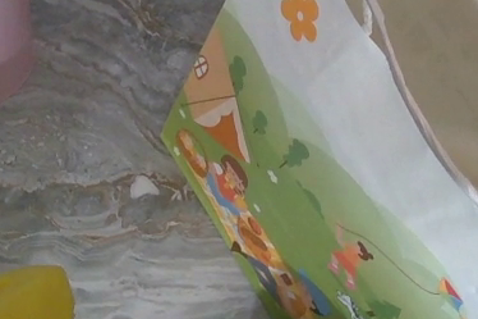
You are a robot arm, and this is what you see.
**Question:** Dragging the paper bag at <330, 131> to the left in the image: away from the centre or toward the centre?
**Answer:** toward the centre

**Question:** Would the paper bag at <330, 131> mostly fit inside a crop of the image's right half?
**Answer:** yes

